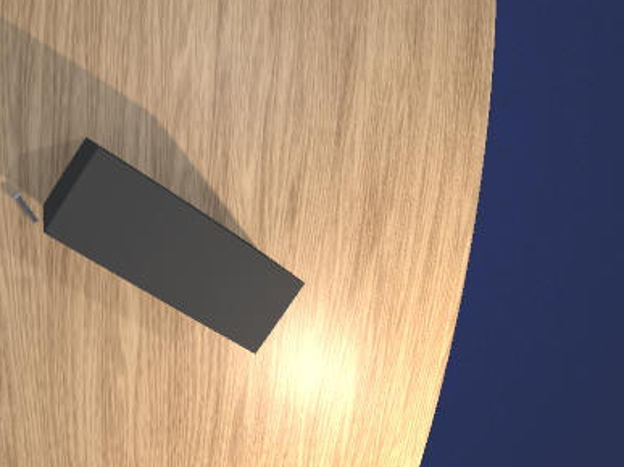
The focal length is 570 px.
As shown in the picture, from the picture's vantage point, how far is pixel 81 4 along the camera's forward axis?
1.119ft

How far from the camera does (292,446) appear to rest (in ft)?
1.651

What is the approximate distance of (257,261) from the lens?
34.8cm

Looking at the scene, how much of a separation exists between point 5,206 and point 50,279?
6.2cm

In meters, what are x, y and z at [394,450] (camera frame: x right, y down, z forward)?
(0.092, 0.220, 0.564)

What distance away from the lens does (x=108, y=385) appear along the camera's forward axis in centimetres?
41.0

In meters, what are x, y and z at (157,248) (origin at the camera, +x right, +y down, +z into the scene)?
(-0.088, 0.008, 0.318)

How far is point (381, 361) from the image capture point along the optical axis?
52.3 centimetres

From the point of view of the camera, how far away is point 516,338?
200.0 cm

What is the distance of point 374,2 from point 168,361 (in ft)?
1.083

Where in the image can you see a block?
(166,247)

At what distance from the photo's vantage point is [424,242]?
1.679ft

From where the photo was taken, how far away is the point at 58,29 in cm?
33.8
